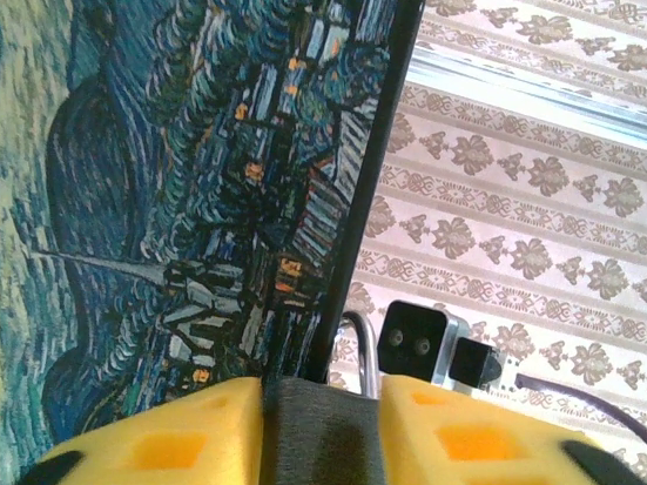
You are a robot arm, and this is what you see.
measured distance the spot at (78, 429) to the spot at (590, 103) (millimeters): 854
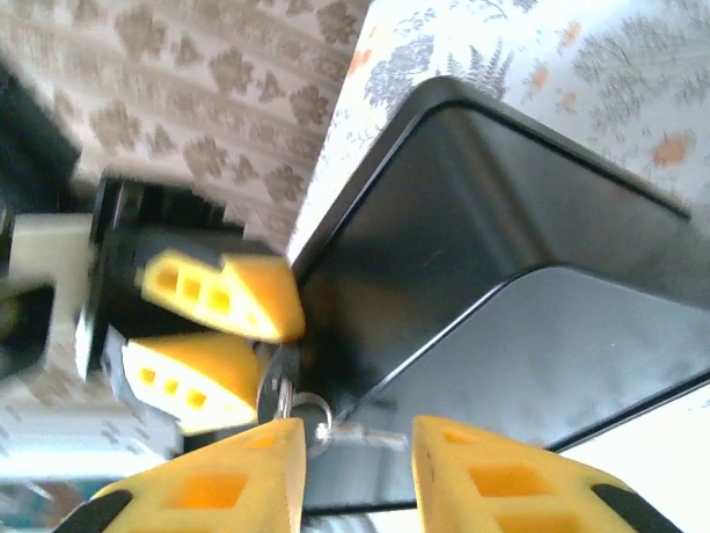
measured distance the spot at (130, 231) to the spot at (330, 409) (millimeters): 106
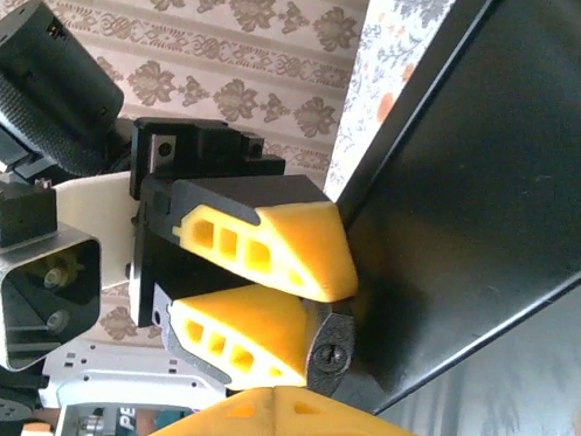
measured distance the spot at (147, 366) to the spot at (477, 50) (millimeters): 448
